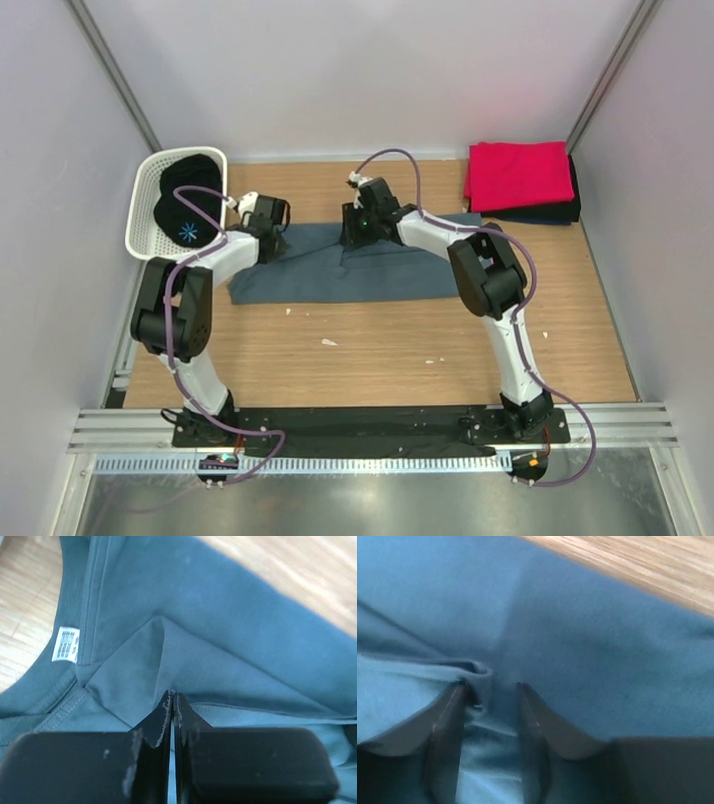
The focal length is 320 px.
Q1. How much more must the gripper move forward for its fingers to be level with the cloth ridge seen at (473, 669), in mm?
A1. 10

Q2. Where is the cloth ridge seen at (473, 669) left-right relative to the gripper fingers, and how far, in mm?
A2. 7 to the left

